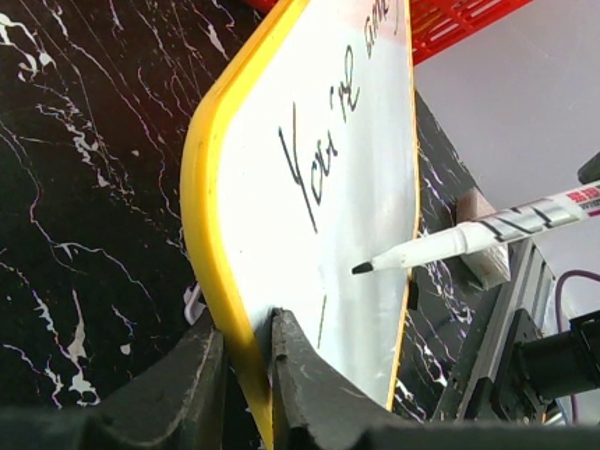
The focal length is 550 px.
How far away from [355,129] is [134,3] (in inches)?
9.56

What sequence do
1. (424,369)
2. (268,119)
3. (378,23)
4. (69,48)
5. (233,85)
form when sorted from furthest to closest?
(424,369)
(69,48)
(378,23)
(268,119)
(233,85)

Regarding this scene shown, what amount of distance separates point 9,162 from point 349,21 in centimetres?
17.5

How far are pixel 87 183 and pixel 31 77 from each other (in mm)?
68

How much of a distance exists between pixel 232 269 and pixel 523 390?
53.9 centimetres

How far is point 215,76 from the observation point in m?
0.43

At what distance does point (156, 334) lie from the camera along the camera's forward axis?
27.9cm

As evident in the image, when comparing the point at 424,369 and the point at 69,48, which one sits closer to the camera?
the point at 69,48

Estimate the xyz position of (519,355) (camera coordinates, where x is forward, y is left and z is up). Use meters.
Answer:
(0.595, -0.234, -0.140)

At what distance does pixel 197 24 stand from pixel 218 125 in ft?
1.21

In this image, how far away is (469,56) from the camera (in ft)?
2.58

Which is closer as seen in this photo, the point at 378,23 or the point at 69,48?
the point at 378,23

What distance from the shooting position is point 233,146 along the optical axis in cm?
11.8

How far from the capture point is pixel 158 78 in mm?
376

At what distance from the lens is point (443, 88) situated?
814 mm

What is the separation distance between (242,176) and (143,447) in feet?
0.29

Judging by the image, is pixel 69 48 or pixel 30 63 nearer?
pixel 30 63

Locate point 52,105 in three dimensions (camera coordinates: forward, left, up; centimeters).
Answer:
(29.6, 13.9, 6.7)

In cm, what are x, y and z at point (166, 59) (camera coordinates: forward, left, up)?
(39.3, 9.7, 12.0)

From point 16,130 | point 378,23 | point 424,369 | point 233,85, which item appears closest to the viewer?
point 233,85

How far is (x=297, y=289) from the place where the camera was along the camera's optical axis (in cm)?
16.4

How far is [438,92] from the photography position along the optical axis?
818mm

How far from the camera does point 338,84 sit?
0.21 meters
